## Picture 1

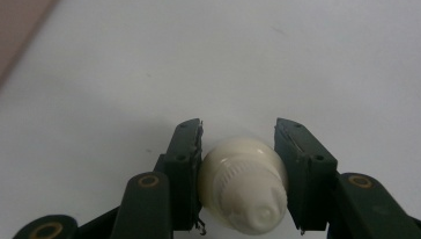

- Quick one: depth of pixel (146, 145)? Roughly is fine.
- ~137 millimeters.
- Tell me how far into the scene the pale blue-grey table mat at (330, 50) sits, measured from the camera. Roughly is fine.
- ~141 millimeters.
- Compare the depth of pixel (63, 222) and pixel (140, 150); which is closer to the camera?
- Pixel (63, 222).
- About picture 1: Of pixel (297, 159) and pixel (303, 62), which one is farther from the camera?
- Pixel (303, 62).
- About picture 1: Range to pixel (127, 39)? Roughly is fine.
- ~138 millimeters.
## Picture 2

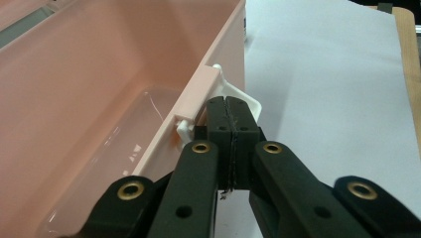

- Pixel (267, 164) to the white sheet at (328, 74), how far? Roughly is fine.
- ~249 millimeters.
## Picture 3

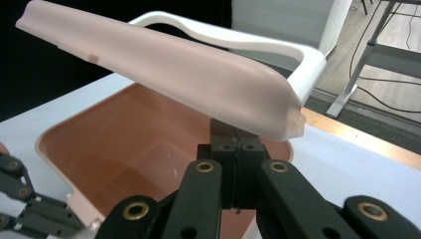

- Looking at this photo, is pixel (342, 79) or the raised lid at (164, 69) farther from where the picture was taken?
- Pixel (342, 79).
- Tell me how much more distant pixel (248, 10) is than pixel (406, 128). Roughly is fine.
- ~314 millimeters.
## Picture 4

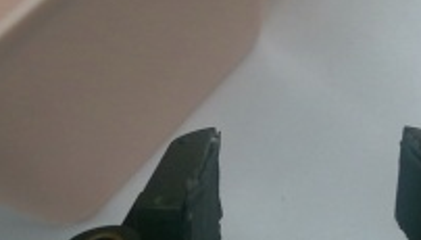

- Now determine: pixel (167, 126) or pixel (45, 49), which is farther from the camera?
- Pixel (167, 126).
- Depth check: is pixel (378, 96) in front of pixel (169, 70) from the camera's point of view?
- No.
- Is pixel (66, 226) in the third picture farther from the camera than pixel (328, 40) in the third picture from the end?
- No.
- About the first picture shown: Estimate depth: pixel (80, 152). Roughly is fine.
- ~136 millimeters.
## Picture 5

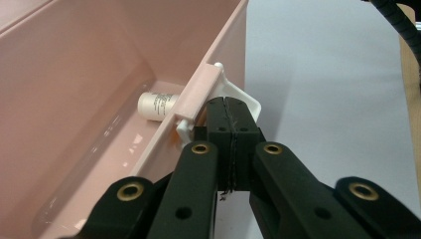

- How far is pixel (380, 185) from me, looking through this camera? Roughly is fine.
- ~182 millimeters.
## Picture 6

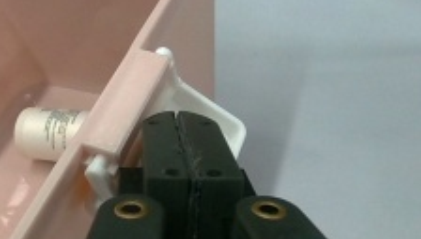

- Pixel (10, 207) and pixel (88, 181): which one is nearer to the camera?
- Pixel (88, 181).
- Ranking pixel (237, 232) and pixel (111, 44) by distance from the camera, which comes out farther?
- Pixel (111, 44).
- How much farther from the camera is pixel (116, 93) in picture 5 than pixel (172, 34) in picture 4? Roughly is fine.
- 93 millimeters.
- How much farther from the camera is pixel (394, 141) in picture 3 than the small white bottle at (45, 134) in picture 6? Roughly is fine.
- 1033 millimeters.
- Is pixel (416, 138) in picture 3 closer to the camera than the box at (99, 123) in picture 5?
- No.
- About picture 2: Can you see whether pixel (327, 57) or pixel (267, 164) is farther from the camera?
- Pixel (327, 57).
